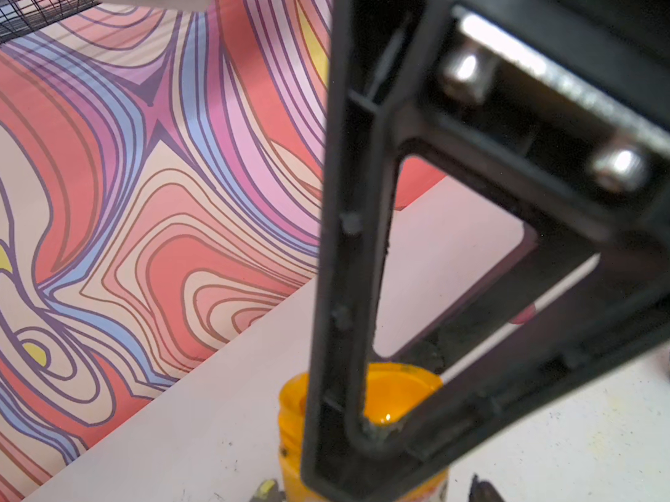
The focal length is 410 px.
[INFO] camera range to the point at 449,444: 6.7 cm
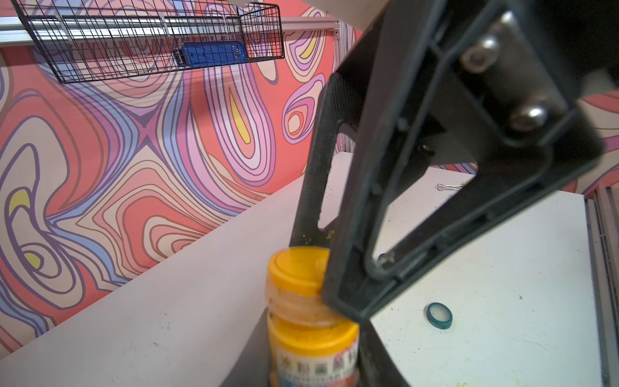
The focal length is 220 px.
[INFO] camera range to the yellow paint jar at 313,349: 6.2 cm
